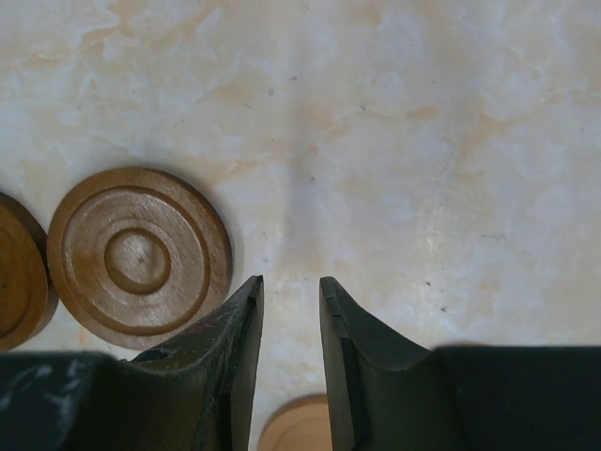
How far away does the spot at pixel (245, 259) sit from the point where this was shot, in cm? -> Roughly 21.7cm.
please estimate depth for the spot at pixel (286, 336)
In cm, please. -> 22.6cm or so.
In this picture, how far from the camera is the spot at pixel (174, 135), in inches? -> I'd estimate 8.1in.
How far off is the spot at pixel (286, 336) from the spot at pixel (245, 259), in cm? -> 5.4cm
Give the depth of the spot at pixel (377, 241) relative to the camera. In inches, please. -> About 8.2in from the camera.
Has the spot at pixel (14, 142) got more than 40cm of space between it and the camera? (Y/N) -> N.
